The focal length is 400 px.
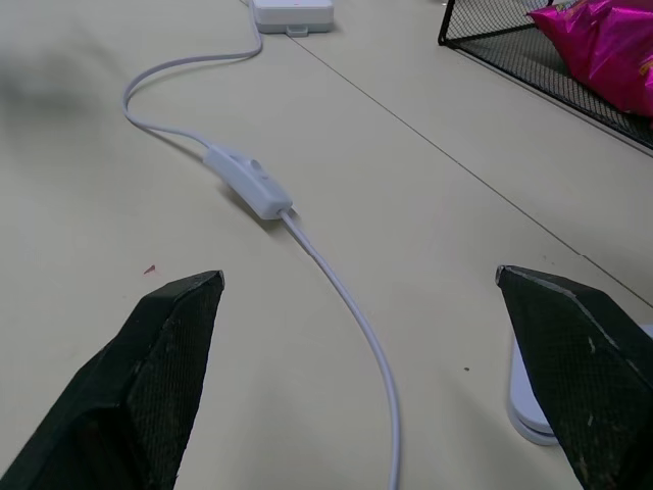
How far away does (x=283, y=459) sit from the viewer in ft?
0.465

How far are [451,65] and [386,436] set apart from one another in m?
0.398

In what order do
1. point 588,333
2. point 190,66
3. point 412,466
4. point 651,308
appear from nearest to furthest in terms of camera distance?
point 588,333 → point 412,466 → point 651,308 → point 190,66

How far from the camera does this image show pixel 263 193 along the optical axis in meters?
0.225

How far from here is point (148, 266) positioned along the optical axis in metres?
0.209

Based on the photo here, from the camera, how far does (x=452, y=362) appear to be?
7.31 inches

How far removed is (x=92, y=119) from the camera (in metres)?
0.296

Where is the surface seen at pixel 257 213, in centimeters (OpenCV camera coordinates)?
(-3.6, -1.8, 22.9)

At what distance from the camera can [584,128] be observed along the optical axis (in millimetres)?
358

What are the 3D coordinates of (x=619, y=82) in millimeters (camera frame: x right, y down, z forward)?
(281, -153, 375)

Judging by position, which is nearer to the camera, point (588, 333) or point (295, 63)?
point (588, 333)

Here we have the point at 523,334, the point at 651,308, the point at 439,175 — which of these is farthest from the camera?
the point at 439,175

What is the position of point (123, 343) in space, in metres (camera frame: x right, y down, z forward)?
(-0.032, 0.016, 0.065)

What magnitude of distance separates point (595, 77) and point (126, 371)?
48.9cm

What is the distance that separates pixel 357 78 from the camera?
15.30 inches

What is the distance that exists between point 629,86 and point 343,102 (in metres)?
0.266

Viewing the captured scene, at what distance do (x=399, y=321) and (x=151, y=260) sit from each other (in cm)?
13.2

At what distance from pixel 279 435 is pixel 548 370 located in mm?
102

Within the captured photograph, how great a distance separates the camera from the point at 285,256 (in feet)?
0.728

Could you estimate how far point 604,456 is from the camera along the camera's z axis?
0.064m

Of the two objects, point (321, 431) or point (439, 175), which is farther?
point (439, 175)

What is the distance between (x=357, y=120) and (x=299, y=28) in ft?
0.623

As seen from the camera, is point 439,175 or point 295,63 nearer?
point 439,175
